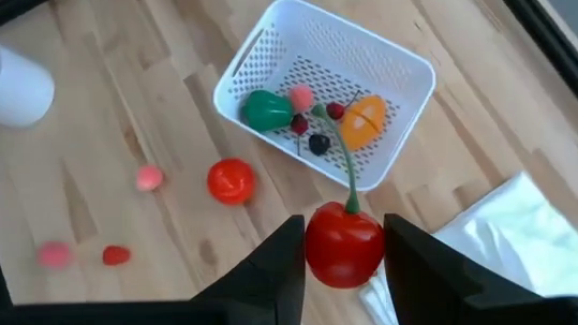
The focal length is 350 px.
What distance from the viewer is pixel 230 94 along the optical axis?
391 mm

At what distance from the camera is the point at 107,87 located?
495 mm

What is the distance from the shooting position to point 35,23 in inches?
21.15

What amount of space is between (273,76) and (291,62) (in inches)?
1.15

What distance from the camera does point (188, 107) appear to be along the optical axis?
0.468 meters

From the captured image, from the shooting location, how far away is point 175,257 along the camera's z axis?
430mm

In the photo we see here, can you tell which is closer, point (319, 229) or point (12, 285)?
point (319, 229)

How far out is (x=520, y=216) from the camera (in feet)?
1.174

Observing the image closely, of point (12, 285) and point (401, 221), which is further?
point (12, 285)

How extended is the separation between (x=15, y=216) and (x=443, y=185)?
0.545 metres

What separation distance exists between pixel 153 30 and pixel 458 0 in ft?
1.348

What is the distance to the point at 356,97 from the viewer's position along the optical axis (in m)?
0.426

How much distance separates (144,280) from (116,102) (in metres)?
0.238

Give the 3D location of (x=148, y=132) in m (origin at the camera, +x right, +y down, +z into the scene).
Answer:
(-0.183, -0.039, 0.470)

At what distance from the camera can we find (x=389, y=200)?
399 millimetres

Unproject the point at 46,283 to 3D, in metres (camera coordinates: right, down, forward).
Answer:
(-0.302, 0.152, 0.452)

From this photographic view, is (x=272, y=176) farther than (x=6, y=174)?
No

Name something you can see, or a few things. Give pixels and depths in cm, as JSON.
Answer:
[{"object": "red cherry-like fruit", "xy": [343, 248], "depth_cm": 9.9}]
